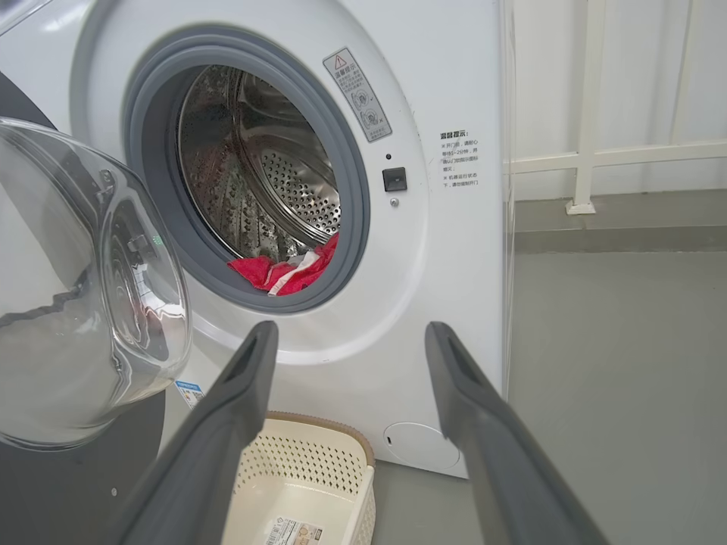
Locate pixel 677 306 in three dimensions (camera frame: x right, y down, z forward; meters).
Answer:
(0.617, 0.067, 0.750)

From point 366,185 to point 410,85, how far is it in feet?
0.329

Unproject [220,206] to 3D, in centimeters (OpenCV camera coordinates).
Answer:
(-26.8, -12.4, 67.6)

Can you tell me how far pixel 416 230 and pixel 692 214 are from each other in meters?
0.899

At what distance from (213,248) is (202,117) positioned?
23.9 cm

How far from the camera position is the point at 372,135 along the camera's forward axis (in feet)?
1.074

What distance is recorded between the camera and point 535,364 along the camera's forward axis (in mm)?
685

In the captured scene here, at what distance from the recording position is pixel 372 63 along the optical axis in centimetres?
29.6

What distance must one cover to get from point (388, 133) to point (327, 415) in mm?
403

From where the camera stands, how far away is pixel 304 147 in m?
0.668

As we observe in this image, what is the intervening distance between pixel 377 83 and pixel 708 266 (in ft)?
3.042

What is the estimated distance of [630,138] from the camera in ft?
2.953

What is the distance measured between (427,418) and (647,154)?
2.834ft

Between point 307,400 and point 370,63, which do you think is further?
point 307,400

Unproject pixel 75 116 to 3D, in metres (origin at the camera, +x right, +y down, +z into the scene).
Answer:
(-0.344, -0.187, 0.410)

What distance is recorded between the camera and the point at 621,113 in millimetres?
880

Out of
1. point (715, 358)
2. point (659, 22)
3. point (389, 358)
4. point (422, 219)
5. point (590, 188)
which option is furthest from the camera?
point (590, 188)

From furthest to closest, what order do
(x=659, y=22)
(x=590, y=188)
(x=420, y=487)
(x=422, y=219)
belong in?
(x=590, y=188), (x=659, y=22), (x=420, y=487), (x=422, y=219)

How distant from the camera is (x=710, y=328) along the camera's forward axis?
2.241 ft

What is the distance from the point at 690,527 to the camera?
42.9 centimetres

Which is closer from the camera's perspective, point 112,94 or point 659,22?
point 112,94

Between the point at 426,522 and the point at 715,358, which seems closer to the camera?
the point at 426,522

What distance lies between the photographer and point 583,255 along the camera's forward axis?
37.63 inches
